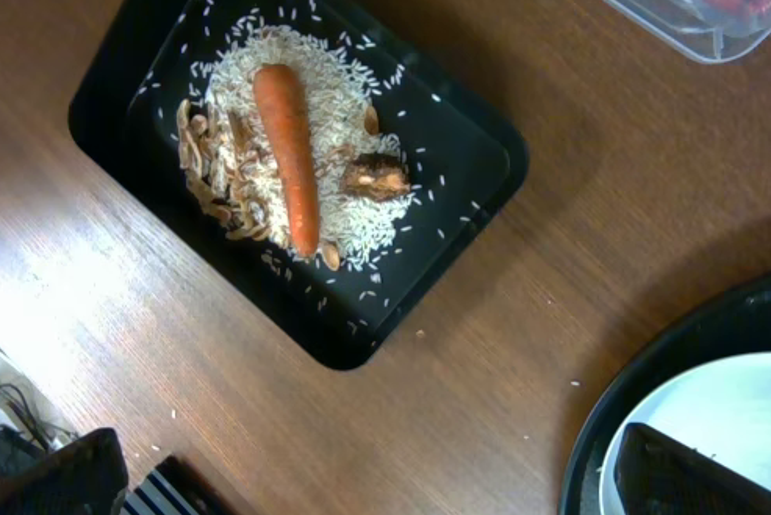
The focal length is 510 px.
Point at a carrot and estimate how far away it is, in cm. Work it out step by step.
Location: (277, 90)
Opposite edges: (273, 64), (308, 254)
Apparent span = √((308 − 273)² + (254 − 64)²) = 193 px
Physical span ≈ 12.2 cm
Distance = focal length × physical span / apparent span = 510 × 12.2 / 193 = 32.2 cm
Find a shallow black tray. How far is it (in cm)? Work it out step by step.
Location: (139, 82)
Opposite edges: (189, 244), (382, 26)
Apparent span = √((382 − 189)² + (244 − 26)²) = 291 px
Physical span ≈ 19.5 cm
Distance = focal length × physical span / apparent span = 510 × 19.5 / 291 = 34.2 cm
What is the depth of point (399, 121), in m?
0.331
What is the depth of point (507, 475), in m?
0.356
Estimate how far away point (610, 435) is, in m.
0.319
